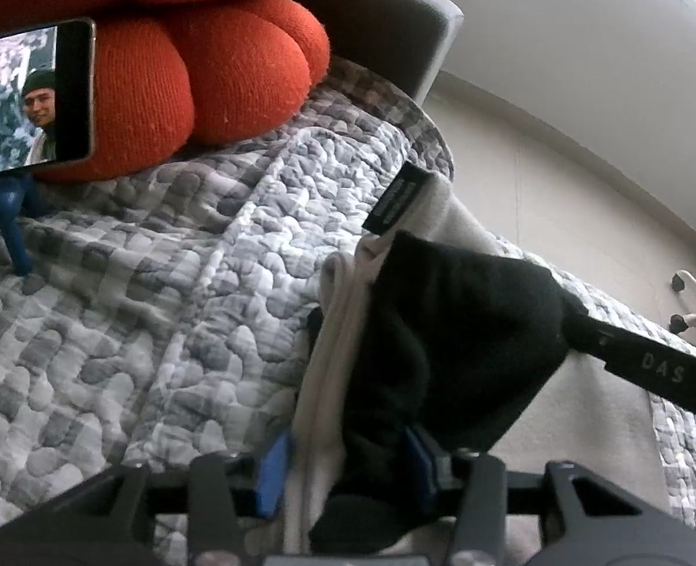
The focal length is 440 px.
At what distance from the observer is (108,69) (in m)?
0.209

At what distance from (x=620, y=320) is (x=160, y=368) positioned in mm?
347

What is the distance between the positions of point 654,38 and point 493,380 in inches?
82.36

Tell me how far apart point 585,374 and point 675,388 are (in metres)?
0.051

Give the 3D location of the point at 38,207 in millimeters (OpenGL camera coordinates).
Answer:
(-196, 54, -224)

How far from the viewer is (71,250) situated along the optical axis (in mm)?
204

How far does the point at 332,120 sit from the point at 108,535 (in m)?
0.390

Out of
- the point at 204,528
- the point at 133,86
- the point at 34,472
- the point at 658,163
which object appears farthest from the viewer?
the point at 658,163

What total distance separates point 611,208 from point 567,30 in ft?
2.641

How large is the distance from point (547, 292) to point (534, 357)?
0.094 ft

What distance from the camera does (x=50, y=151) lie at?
175mm

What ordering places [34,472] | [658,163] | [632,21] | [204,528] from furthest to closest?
[658,163], [632,21], [34,472], [204,528]

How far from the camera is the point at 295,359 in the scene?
195 millimetres

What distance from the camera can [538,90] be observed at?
1711 millimetres

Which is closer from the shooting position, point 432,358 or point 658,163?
point 432,358

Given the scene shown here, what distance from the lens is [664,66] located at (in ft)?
4.576

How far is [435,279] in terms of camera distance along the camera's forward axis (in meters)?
0.160

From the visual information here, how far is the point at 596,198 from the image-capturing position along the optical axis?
160.7cm

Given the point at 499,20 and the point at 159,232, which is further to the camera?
the point at 499,20

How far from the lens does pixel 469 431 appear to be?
0.505 feet

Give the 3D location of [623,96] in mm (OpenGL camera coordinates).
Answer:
(1242, 890, -1567)

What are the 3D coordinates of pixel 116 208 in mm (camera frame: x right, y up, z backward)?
(-148, 51, -251)

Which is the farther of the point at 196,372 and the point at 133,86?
the point at 133,86
